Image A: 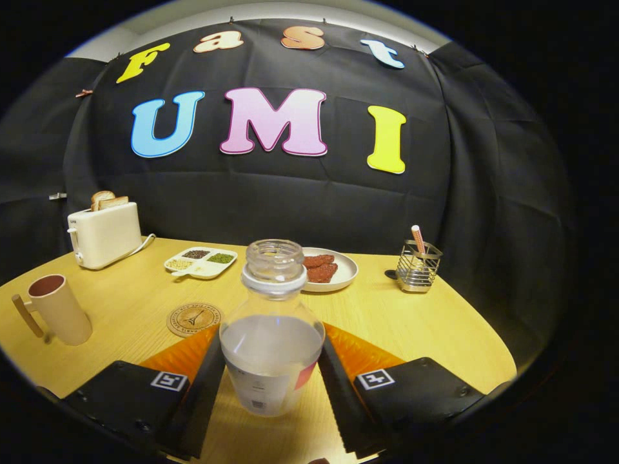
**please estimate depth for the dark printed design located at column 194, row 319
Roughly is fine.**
0.24 m

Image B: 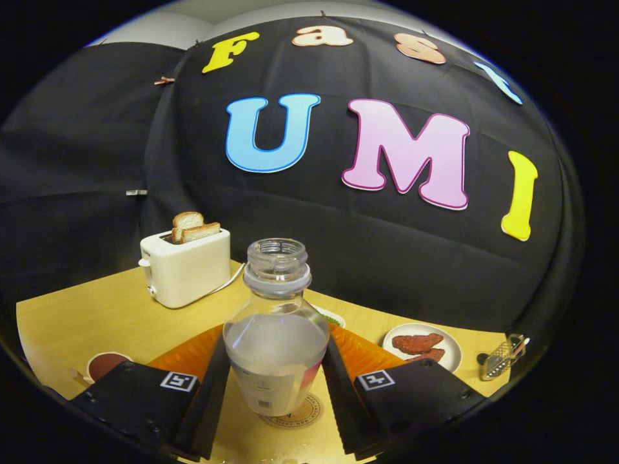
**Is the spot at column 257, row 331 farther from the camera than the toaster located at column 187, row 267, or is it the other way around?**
the toaster located at column 187, row 267

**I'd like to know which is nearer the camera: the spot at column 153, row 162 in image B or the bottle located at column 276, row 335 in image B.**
the bottle located at column 276, row 335 in image B

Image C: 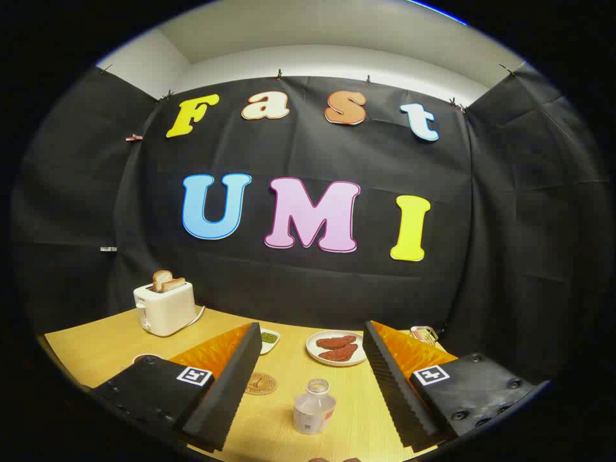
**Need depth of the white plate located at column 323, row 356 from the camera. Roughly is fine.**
0.46 m

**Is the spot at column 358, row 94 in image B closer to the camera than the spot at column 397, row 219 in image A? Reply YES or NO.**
YES

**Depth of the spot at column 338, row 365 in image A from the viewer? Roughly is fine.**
0.09 m

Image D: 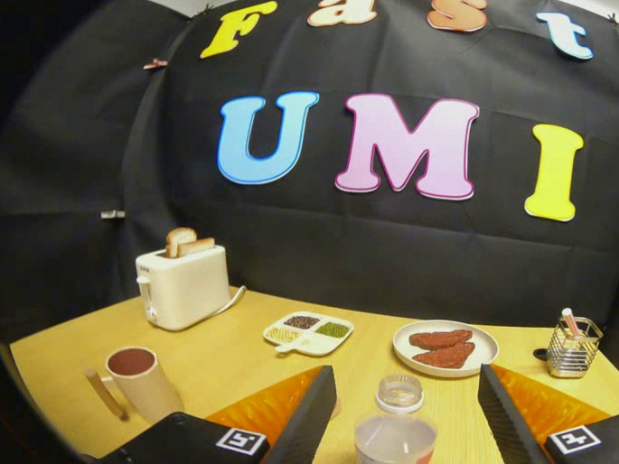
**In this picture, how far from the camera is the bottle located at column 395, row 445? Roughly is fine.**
0.14 m

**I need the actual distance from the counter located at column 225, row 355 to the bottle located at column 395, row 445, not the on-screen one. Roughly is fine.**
0.39 m

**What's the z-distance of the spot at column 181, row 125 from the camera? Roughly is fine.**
0.95 m

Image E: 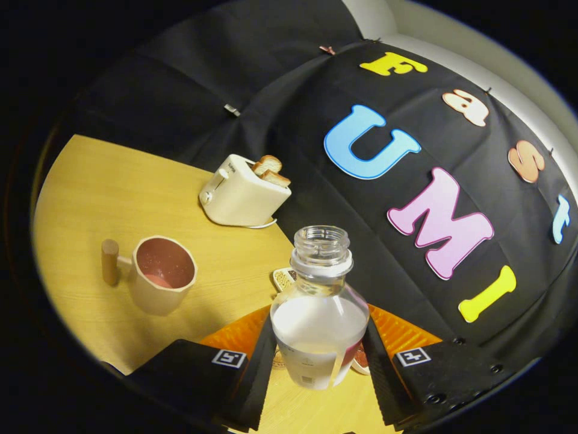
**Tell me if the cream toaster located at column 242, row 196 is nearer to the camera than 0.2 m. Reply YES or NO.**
NO

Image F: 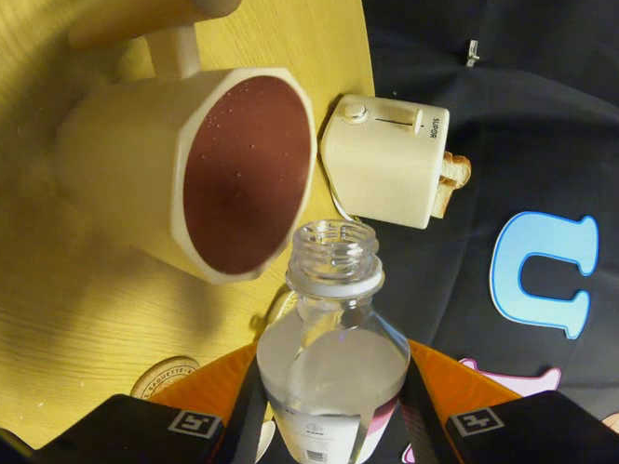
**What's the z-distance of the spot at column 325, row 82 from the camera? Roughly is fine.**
0.38 m

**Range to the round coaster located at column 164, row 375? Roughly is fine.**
0.20 m

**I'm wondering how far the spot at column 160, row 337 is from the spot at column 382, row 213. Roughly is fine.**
0.38 m

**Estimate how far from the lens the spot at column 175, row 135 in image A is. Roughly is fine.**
0.55 m

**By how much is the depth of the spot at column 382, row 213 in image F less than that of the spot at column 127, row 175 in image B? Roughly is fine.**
0.23 m

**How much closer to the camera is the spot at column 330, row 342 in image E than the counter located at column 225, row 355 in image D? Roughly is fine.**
0.38 m

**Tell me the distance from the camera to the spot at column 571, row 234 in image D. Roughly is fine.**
0.52 m

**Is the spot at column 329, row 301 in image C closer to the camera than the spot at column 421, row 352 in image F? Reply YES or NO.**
NO

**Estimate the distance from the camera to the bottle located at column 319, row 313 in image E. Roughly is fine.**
0.10 m

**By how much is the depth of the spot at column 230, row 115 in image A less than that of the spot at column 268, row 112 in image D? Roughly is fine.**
0.24 m

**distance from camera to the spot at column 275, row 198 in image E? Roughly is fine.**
0.52 m

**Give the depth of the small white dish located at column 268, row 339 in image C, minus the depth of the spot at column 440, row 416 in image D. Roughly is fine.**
0.27 m

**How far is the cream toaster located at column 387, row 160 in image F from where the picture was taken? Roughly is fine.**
0.35 m

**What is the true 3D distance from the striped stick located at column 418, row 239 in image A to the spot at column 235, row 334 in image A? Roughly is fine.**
0.34 m

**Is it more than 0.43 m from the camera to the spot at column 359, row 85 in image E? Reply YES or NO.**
YES

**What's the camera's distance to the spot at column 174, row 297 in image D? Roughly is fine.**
0.54 m

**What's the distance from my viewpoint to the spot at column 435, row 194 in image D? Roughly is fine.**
0.64 m

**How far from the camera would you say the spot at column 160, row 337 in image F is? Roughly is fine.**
0.20 m

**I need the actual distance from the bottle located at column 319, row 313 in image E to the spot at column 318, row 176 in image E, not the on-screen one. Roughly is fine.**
0.65 m

